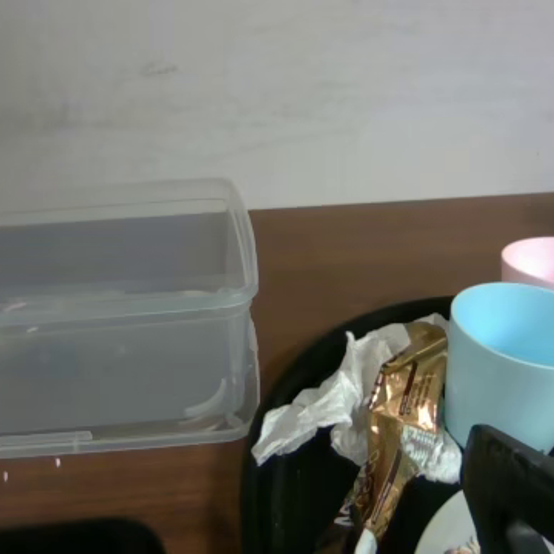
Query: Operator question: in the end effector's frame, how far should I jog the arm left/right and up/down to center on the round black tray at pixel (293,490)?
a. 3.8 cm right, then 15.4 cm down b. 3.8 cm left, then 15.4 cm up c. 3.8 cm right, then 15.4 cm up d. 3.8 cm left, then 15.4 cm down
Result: a
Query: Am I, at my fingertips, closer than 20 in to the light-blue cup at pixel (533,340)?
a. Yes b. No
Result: a
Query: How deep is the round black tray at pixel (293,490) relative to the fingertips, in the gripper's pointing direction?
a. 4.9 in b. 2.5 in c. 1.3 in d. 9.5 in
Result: a
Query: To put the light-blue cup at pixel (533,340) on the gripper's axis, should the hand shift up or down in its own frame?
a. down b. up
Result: a
